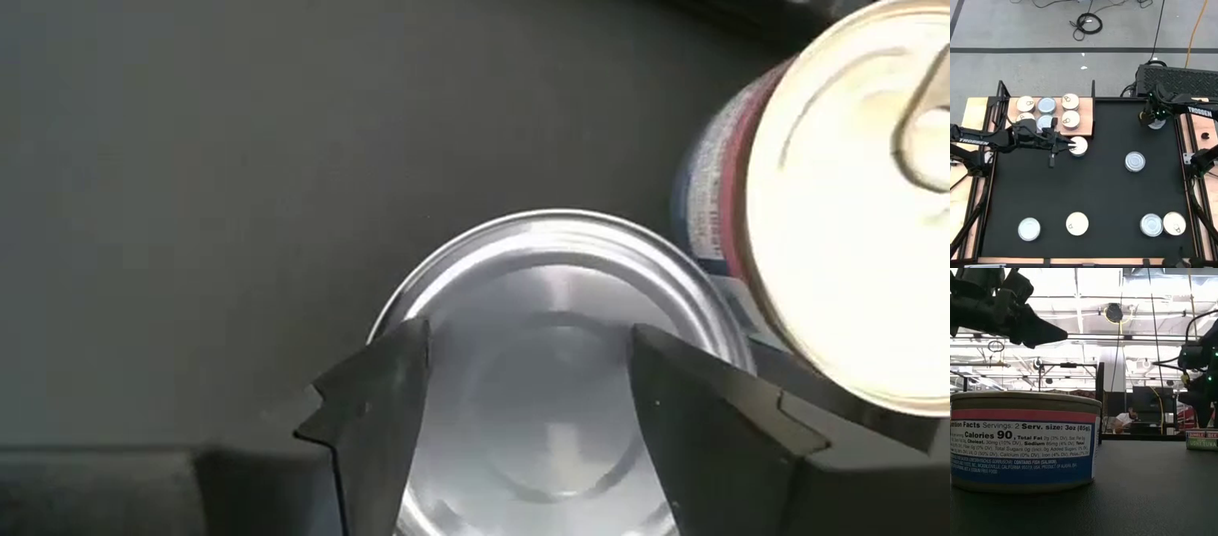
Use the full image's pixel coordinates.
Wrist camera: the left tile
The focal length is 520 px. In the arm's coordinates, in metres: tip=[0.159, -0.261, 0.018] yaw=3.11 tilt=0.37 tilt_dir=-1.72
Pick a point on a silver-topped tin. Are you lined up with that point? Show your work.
Silver-topped tin: at (552, 362)
Spot straight below the gripper: (534, 340)
Gap right in the picture: about 0.003 m
Gap up in the picture: about -0.004 m
Picture right, in the arm's axes = (cos(yaw), sin(yaw)) = (cos(3.11), sin(3.11)) = (-1.000, 0.032)
Picture up, in the arm's axes = (-sin(yaw), cos(yaw)) = (-0.032, -1.000)
Move = gap right * picture right + gap up * picture up = 0.003 * (-1.000, 0.032) + (-0.004) * (-0.032, -1.000) = (-0.003, 0.004) m
New position = tip + move = (0.159, -0.261) + (-0.003, 0.004) = (0.156, -0.257) m
Length of the move = sqrt((-0.003)^2 + 0.004^2) = 0.005 m
Lined up (within 0.02 m)? 0.005 < 0.02, so yes
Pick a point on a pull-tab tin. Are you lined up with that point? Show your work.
Pull-tab tin: at (880, 202)
Spot straight below the gripper: (534, 340)
Gap right in the picture: about 0.060 m
Gap up in the picture: about 0.027 m
Picture right, in the arm's axes = (cos(yaw), sin(yaw)) = (cos(3.11), sin(3.11)) = (-1.000, 0.032)
Picture up, in the arm's axes = (-sin(yaw), cos(yaw)) = (-0.032, -1.000)
Move = gap right * picture right + gap up * picture up = 0.060 * (-1.000, 0.032) + 0.027 * (-0.032, -1.000) = (-0.061, -0.025) m
New position = tip + move = (0.159, -0.261) + (-0.061, -0.025) = (0.098, -0.286) m
Length of the move = sqrt((-0.061)^2 + (-0.025)^2) = 0.066 m
Lined up (within 0.02 m)? 0.066 >= 0.02, so no
